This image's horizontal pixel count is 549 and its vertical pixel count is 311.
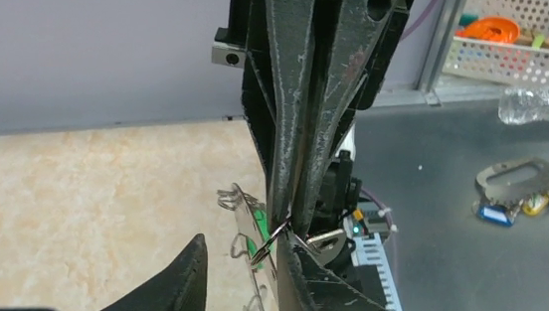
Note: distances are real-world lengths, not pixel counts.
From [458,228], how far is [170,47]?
1.776 feet

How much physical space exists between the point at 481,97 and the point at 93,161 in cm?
70.7

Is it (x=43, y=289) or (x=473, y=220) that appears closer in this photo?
(x=43, y=289)

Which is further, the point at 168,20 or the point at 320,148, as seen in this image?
the point at 168,20

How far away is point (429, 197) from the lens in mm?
659

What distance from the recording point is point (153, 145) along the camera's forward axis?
74.0cm

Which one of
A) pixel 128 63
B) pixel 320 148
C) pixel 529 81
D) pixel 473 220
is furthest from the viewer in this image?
pixel 529 81

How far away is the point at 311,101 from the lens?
14.5 centimetres

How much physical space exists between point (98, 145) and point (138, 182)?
12.4cm

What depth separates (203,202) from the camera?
65.2cm

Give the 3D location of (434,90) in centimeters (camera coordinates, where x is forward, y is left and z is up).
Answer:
(83.9, -29.8, 12.0)

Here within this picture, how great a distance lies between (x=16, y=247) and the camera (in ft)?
1.93

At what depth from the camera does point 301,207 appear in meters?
0.14

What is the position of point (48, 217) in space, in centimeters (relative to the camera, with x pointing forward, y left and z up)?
(62.7, 34.6, -9.4)

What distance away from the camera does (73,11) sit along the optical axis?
26.79 inches

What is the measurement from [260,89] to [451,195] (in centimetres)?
55.0

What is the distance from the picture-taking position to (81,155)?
721 mm

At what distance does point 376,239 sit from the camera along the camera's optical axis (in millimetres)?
604

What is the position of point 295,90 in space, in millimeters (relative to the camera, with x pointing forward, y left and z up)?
(142, -7, 21)

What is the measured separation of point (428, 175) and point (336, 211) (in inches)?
9.69

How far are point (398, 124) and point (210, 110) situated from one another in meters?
0.35

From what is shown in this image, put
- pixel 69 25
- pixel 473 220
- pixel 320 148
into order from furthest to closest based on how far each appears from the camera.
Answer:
pixel 69 25, pixel 473 220, pixel 320 148

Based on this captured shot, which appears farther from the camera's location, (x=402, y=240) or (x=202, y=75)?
(x=202, y=75)
